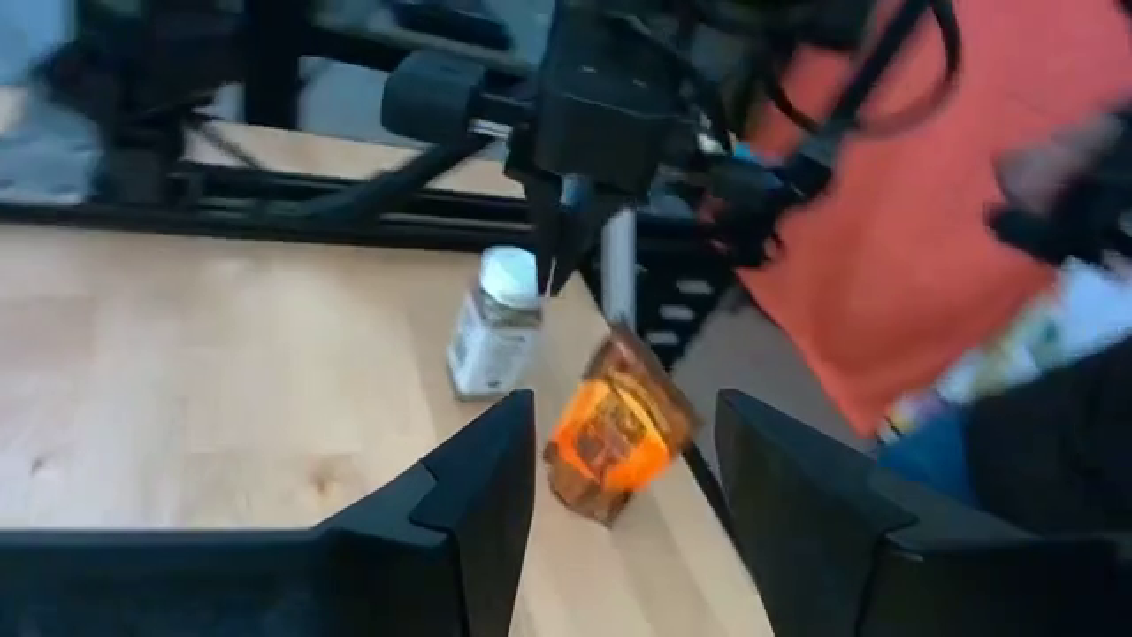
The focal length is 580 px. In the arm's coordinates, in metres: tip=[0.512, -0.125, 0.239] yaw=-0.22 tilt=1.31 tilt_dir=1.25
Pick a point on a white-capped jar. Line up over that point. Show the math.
White-capped jar: pixel (496, 319)
Where the gripper would land: below the picture
Error right in the picture ≈ -0.011 m
Error up in the picture ≈ 0.214 m
Picture right, in the arm's axes = (cos(yaw), sin(yaw)) = (cos(-0.22), sin(-0.22)) = (0.976, -0.218)
Picture up, in the arm's axes = (-sin(yaw), cos(yaw)) = (0.218, 0.976)
Move = error right × picture right + error up × picture up = -0.011 × (0.976, -0.218) + 0.214 × (0.218, 0.976) = (0.036, 0.211) m
Target = tip + move = (0.512, -0.125) + (0.036, 0.211) = (0.548, 0.086) m
Distance to move = √(0.036² + 0.211²) = 0.214 m
Lined up to begin with (within 0.02 m)? 0.214 ≥ 0.02, so no
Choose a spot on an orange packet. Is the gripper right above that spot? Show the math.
Orange packet: pixel (609, 427)
Where the gripper would land: below the picture
Error right in the picture ≈ 0.070 m
Error up in the picture ≈ 0.164 m
Picture right, in the arm's axes = (cos(yaw), sin(yaw)) = (cos(-0.22), sin(-0.22)) = (0.976, -0.218)
Picture up, in the arm's axes = (-sin(yaw), cos(yaw)) = (0.218, 0.976)
Move = error right × picture right + error up × picture up = 0.070 × (0.976, -0.218) + 0.164 × (0.218, 0.976) = (0.104, 0.145) m
Target = tip + move = (0.512, -0.125) + (0.104, 0.145) = (0.616, 0.020) m
Distance to move = √(0.104² + 0.145²) = 0.178 m
Lined up (within 0.02 m)? 0.178 ≥ 0.02, so no
